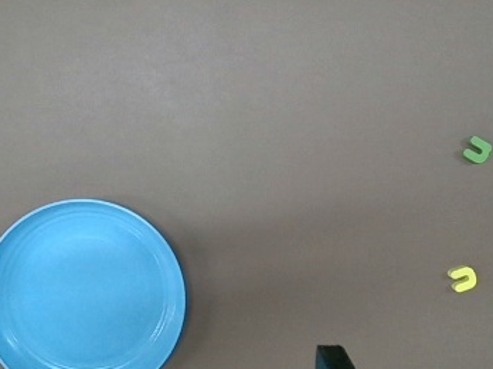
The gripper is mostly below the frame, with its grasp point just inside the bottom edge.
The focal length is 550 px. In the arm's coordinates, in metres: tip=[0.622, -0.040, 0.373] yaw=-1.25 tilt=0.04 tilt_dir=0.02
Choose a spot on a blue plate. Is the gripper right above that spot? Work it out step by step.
Blue plate: at (82, 300)
Where the gripper would land: (176, 196)
Error right in the picture ~ -0.095 m
Error up in the picture ~ -0.101 m
Picture right, in the arm's axes = (cos(yaw), sin(yaw)) = (cos(-1.25), sin(-1.25)) = (0.315, -0.949)
Picture up, in the arm's axes = (-sin(yaw), cos(yaw)) = (0.949, 0.315)
Move = error right * picture right + error up * picture up = -0.095 * (0.315, -0.949) + (-0.101) * (0.949, 0.315) = (-0.126, 0.058) m
New position = tip + move = (0.622, -0.040) + (-0.126, 0.058) = (0.496, 0.018) m
Distance to move = sqrt((-0.126)**2 + 0.058**2) = 0.139 m
Lined up (within 0.02 m)? 0.139 >= 0.02, so no
